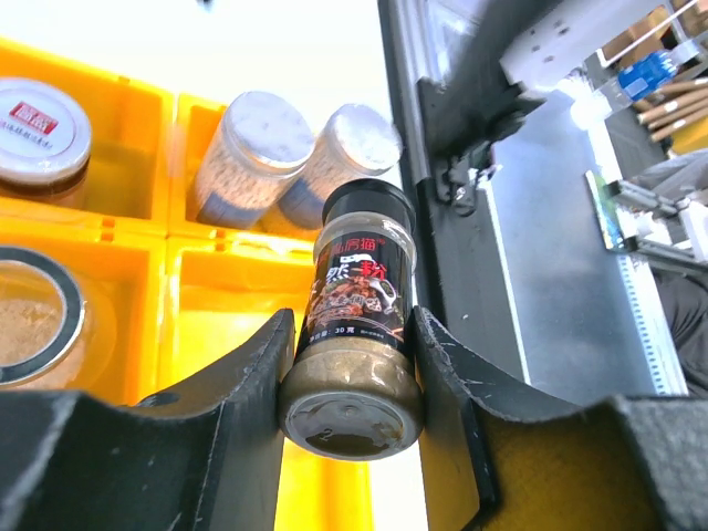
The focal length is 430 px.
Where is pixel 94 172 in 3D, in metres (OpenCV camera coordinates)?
(-0.211, -0.077, 0.343)

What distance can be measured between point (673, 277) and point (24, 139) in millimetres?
1163

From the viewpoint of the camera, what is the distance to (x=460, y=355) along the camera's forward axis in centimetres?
10.0

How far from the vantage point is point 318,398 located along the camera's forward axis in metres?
0.104

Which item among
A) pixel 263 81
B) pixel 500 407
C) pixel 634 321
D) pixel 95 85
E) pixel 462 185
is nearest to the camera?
pixel 500 407

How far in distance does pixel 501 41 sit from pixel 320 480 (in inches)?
18.00

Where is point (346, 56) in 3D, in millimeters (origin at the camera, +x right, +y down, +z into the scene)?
(-14, -278, 565)

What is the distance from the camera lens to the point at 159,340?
0.868 feet

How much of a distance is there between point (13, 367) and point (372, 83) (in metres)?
0.511

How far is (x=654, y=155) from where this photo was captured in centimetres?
358.2

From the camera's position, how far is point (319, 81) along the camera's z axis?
522mm

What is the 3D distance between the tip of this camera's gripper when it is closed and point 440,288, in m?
0.386

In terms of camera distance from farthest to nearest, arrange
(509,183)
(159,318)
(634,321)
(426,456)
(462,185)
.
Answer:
(634,321) > (509,183) > (462,185) > (159,318) > (426,456)

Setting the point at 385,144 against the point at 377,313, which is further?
the point at 385,144

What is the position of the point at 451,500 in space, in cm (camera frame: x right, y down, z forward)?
(1.9, 4.6, 8.6)

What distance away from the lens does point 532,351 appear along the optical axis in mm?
579

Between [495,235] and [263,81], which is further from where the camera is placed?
[495,235]

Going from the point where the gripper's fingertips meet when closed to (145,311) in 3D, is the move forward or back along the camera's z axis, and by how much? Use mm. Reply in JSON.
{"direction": "forward", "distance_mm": 117}

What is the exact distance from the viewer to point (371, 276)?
0.132 metres

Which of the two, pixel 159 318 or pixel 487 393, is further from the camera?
pixel 159 318

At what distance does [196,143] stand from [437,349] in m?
0.300

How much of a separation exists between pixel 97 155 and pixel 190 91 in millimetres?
121

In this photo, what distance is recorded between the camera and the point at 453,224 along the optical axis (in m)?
0.568

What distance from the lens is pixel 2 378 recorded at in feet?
0.647

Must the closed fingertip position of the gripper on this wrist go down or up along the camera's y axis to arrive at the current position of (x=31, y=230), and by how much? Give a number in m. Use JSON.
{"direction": "up", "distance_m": 0.039}

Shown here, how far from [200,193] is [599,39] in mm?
390

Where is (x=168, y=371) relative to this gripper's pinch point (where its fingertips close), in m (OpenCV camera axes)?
(-0.114, 0.045, 0.113)
